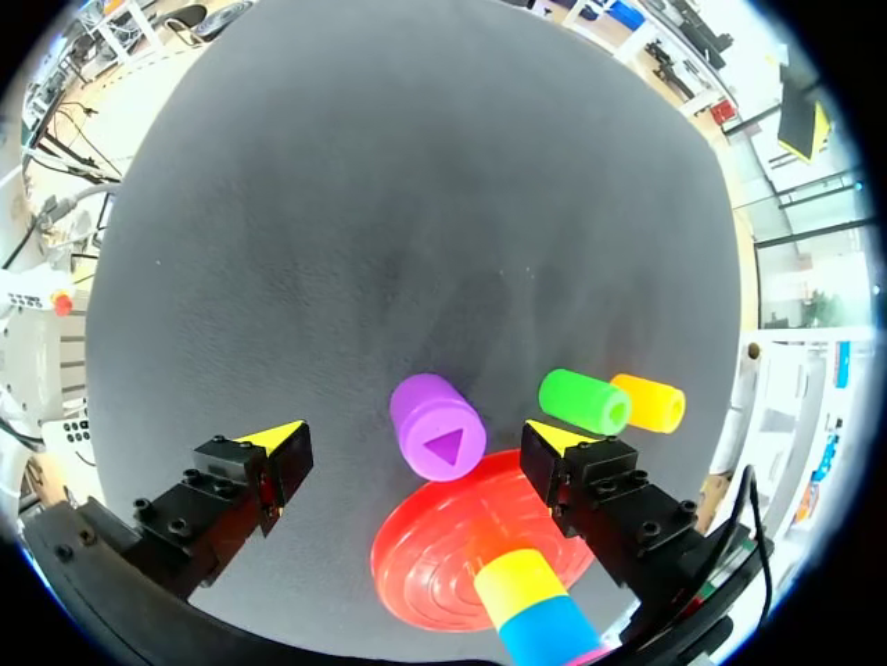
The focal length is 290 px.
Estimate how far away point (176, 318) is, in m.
0.13
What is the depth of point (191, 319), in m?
0.13
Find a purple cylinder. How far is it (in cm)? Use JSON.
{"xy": [440, 429], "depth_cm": 9.4}
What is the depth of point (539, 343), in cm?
15.6
